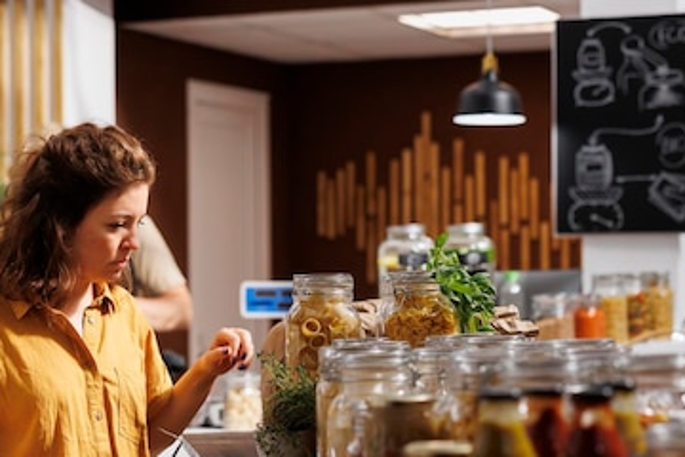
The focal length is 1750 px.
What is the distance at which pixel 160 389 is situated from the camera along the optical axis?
320 cm

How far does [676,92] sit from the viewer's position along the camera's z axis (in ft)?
23.2

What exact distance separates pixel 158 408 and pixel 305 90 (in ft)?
27.0

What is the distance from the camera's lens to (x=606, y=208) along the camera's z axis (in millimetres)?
7147

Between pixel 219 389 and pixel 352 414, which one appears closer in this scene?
pixel 352 414

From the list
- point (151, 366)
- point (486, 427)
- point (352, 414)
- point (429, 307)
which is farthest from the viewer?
point (151, 366)

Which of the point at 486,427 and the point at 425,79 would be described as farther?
the point at 425,79

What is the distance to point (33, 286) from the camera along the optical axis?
294 cm

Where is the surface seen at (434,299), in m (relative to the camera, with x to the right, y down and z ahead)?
(0.14, 0.11, 2.72)

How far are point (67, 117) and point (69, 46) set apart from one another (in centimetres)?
34

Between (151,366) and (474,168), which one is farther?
(474,168)

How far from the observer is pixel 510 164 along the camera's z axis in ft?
35.2

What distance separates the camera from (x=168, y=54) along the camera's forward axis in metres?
9.89

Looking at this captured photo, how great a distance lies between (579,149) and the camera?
7.21 meters

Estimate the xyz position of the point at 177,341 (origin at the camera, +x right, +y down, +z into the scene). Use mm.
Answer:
(-917, 631, 9747)

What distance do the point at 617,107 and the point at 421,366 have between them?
5097 millimetres

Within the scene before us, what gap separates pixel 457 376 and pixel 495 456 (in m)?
0.32

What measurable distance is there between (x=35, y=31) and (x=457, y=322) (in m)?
5.97

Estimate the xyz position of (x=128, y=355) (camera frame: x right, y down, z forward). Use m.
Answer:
(-0.38, 0.22, 3.09)

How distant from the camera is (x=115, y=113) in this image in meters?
9.22

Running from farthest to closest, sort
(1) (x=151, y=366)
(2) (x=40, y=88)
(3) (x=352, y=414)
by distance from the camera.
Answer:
(2) (x=40, y=88), (1) (x=151, y=366), (3) (x=352, y=414)

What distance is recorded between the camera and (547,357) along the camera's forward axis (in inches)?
74.8

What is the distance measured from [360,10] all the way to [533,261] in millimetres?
2559
